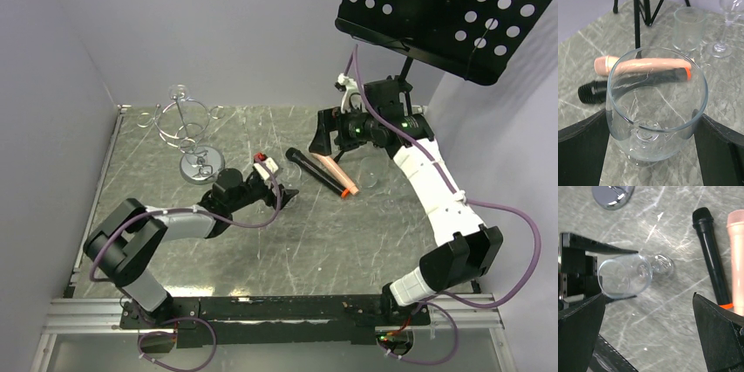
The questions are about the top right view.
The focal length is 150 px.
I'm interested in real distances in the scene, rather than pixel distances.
how far is it pixel (592,144) to pixel (657,7)

About 44.7 centimeters

how far is it pixel (740,42) to pixel (729,178)

About 45.5 centimeters

how far is it pixel (733,124) to pixel (635,18)

About 31.0 centimeters

Do you think pixel (635,18) or pixel (592,144) is closer to the camera?

Pixel (592,144)

From the camera's point of view, is pixel (733,124) or pixel (583,154) farther away?

Pixel (733,124)

If I'm looking through this camera, how far away is pixel (729,178)?

About 7.1 centimeters

